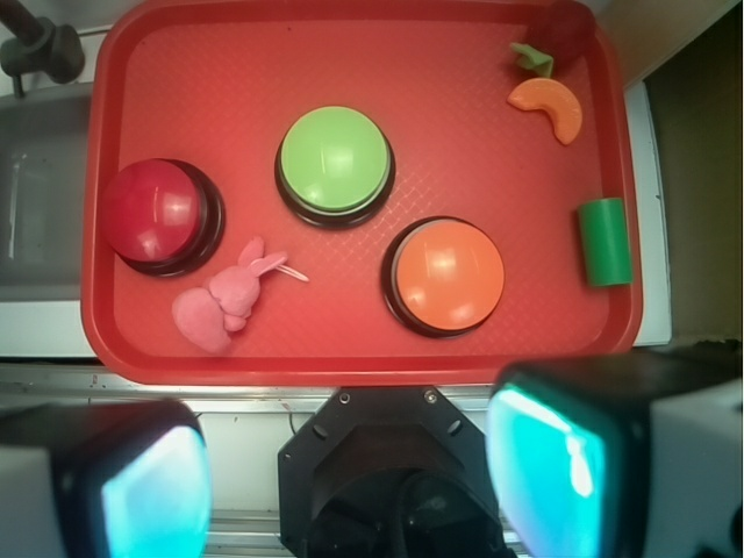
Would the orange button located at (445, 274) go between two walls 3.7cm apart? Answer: No.
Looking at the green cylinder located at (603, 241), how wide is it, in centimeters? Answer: Looks like 3.2cm.
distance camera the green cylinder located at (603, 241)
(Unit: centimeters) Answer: Its depth is about 26.4cm.
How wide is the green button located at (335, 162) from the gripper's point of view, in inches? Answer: Looks like 3.1in.
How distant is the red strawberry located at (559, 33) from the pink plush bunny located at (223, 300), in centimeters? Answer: Straight line: 30.5cm.
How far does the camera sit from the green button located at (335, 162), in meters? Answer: The depth is 0.251m.
